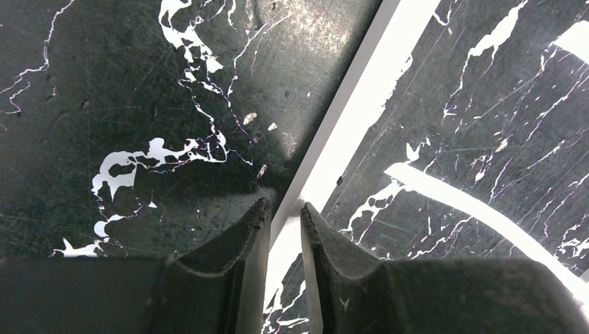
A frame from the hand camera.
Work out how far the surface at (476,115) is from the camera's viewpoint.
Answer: 17 centimeters
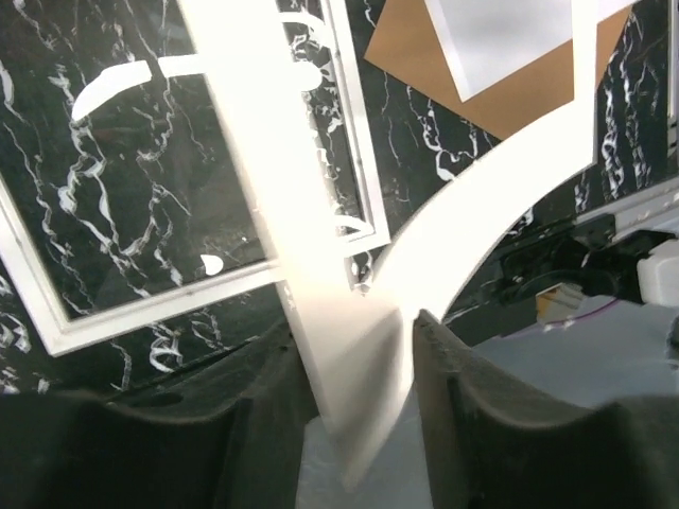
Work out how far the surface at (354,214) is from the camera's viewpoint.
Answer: 49 centimeters
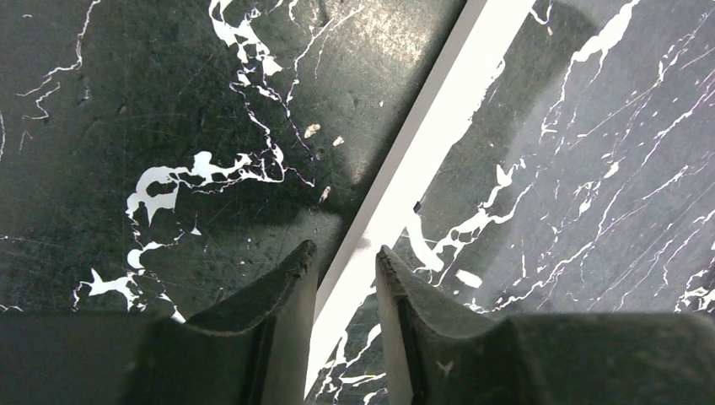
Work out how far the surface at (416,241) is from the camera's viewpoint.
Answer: 18 centimeters
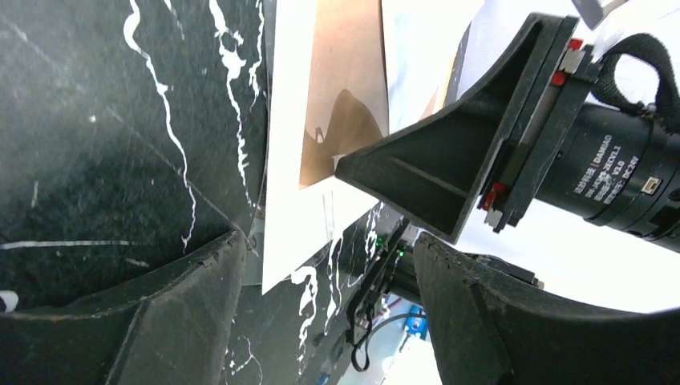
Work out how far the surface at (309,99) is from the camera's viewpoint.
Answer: 16 centimeters
